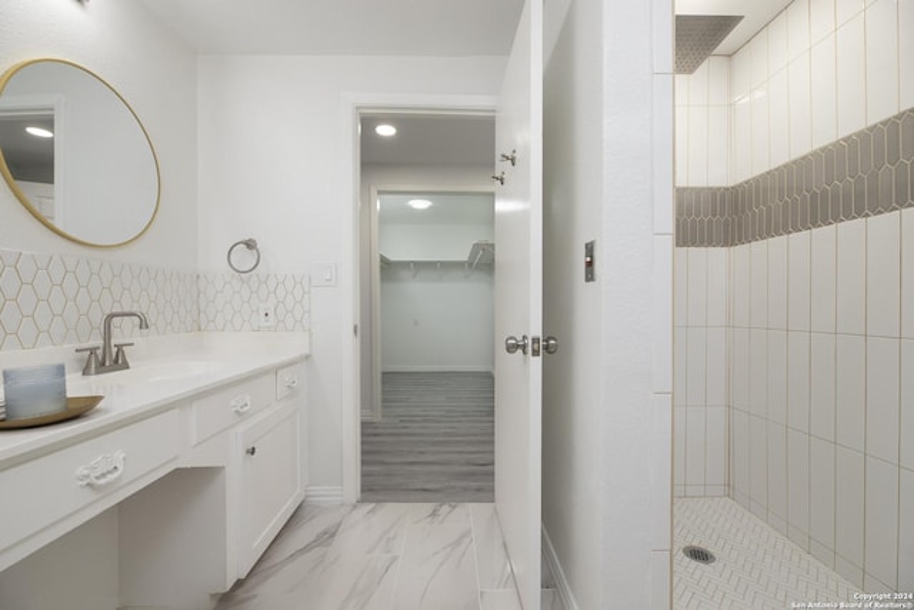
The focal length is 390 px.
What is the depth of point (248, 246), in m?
1.964
